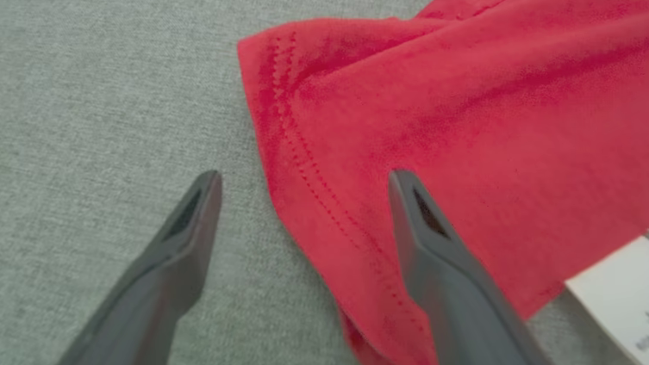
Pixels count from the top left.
> Range to pixel [472, 12]?
[1] 2.4 centimeters [2] 4.6 centimeters [3] 8.8 centimeters [4] 16.6 centimeters
4
> Depth to pixel [30, 295], please.
[1] 5.4 centimeters [2] 10.9 centimeters
2
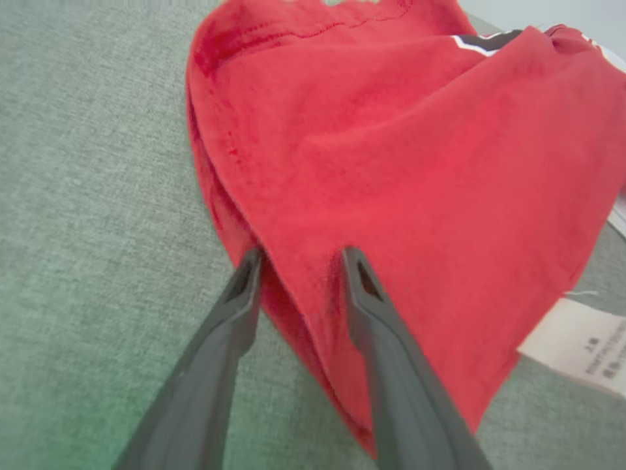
> Range to pixel [543, 341]?
[1] 5.6 centimeters [2] 10.6 centimeters
2
> Depth to pixel [551, 111], please.
[1] 3.5 centimeters [2] 7.4 centimeters [3] 33.6 centimeters [4] 15.8 centimeters
4
